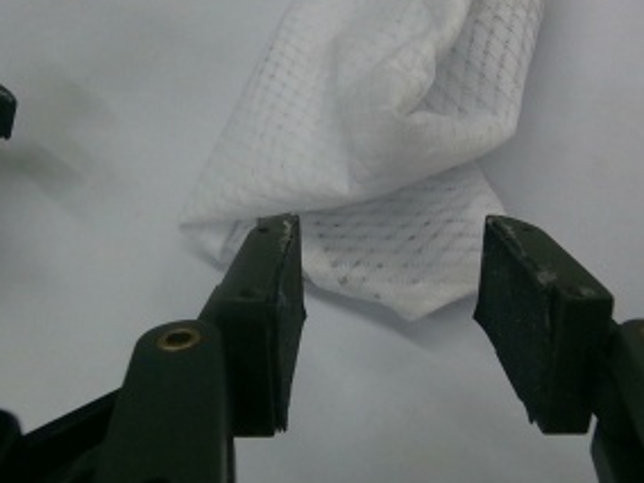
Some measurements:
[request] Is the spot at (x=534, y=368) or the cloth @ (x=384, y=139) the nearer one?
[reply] The spot at (x=534, y=368).
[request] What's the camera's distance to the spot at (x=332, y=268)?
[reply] 0.165 m.
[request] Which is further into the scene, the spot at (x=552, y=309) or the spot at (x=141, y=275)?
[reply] The spot at (x=141, y=275).
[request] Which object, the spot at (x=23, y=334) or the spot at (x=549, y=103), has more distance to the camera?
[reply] The spot at (x=23, y=334).
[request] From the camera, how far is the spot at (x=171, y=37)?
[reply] 0.289 m.
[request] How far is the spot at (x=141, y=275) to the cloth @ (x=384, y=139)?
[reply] 0.125 m.
